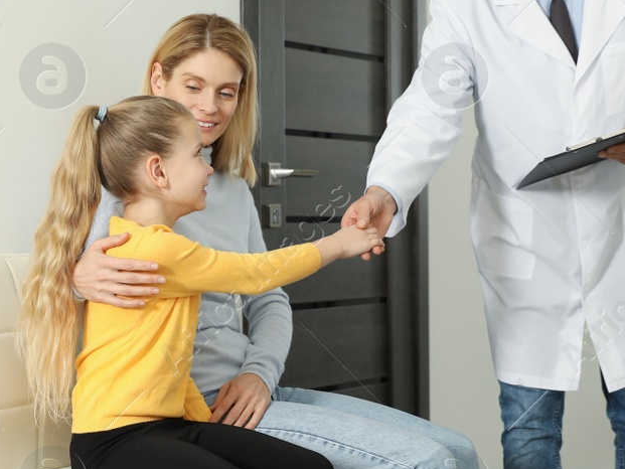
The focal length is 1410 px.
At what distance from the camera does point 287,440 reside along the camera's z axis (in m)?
2.11

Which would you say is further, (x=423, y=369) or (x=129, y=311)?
(x=423, y=369)

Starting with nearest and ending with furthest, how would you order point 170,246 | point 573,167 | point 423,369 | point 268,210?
1. point 170,246
2. point 573,167
3. point 268,210
4. point 423,369

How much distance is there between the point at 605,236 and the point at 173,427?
3.06ft

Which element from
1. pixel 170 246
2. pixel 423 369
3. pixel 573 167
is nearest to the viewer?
pixel 170 246

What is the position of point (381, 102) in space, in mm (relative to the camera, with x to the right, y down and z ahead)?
(163, -312, 3365)

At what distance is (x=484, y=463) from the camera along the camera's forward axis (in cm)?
373

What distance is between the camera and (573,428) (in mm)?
4132

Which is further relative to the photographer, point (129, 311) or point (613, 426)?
point (613, 426)

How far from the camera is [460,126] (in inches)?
100

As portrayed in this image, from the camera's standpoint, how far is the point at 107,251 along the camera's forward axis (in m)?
1.97

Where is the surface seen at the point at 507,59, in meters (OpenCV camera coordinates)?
(0.35, -0.31, 2.55)

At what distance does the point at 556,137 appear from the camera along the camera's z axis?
8.30ft

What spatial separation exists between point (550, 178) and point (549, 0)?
0.33 meters

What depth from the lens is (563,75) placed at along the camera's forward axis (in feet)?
8.29

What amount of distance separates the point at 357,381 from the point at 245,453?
1272mm

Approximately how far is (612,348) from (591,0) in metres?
0.62

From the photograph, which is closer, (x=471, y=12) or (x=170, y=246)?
(x=170, y=246)

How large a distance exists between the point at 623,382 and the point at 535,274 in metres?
0.25

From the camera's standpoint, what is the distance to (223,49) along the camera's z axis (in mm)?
2264

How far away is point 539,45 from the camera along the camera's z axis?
8.28 ft

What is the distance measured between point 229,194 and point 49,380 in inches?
19.6

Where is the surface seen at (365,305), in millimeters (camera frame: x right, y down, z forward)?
(123, 165, 3282)
